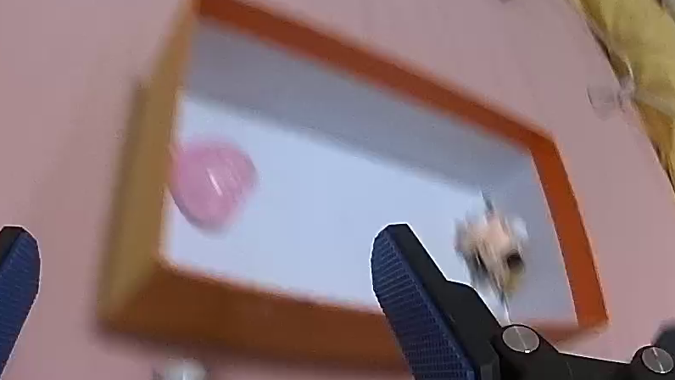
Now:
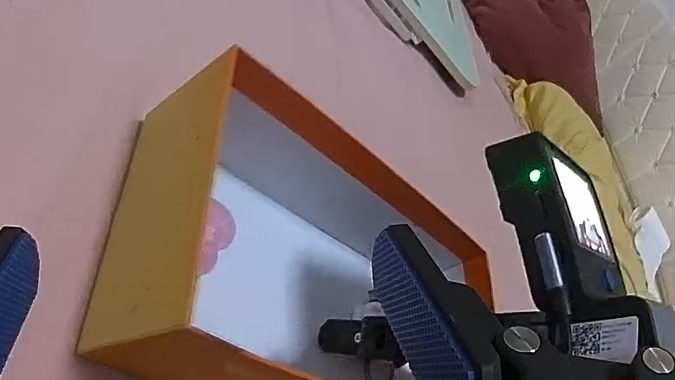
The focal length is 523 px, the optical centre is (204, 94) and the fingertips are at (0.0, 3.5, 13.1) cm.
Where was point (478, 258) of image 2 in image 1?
[547, 147]
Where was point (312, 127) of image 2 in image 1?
[319, 50]
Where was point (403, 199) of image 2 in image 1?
[448, 103]
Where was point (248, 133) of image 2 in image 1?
[242, 67]
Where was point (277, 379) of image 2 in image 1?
[333, 321]
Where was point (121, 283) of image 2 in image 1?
[134, 249]
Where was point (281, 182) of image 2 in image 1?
[302, 107]
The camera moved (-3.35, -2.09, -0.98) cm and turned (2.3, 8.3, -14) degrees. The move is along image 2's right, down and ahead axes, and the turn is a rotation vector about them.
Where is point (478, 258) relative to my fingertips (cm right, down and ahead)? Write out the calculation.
Match in image 1: (547, 147)
Lens distortion: too large to triangulate
Depth by eye: about 30.3 cm
Right of the camera: about 18.3 cm
Down from the camera: about 11.0 cm
From the fingertips = (right, down, depth) - fingertips = (18.3, 11.0, 30.3) - (0.0, 3.5, 13.1) = (18.3, 7.5, 17.2) cm
Between the fingers? no
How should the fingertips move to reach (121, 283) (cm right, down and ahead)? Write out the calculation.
Match in image 1: (134, 249)
Lens distortion: small
Without the rotation = (134, 249) rotated by (-2.3, -8.3, 14) degrees = (14, 246)
Shift in x = 14 - 121 = -107 px
Pixels from centre = 14 - 204 = -190 px
Depth = (focal length * move right - pixels from centre * move ahead) / shift = (523 * (-3.35) - (-190) * (-0.98)) / (-107) = (-1752.05 - 186.2) / (-107) = -1938.25 / (-107) = 18.1 cm
Right of the camera: about -3.0 cm
Down from the camera: about 6.9 cm
From the fingertips = (right, down, depth) - fingertips = (-3.0, 6.9, 18.1) - (0.0, 3.5, 13.1) = (-3.0, 3.4, 5.0) cm
Between the fingers? no
